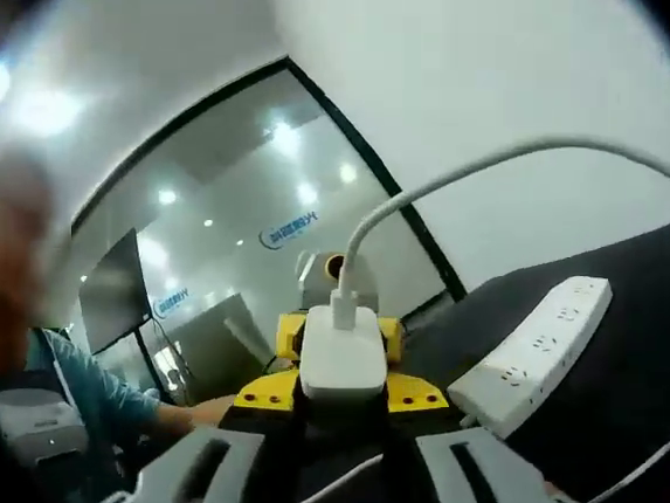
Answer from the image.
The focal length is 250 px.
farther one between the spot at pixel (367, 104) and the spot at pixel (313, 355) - the spot at pixel (367, 104)
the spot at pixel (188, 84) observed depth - 1045 millimetres
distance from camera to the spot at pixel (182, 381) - 854 millimetres
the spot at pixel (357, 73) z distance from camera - 703 millimetres
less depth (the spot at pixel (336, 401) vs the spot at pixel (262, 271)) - the spot at pixel (336, 401)
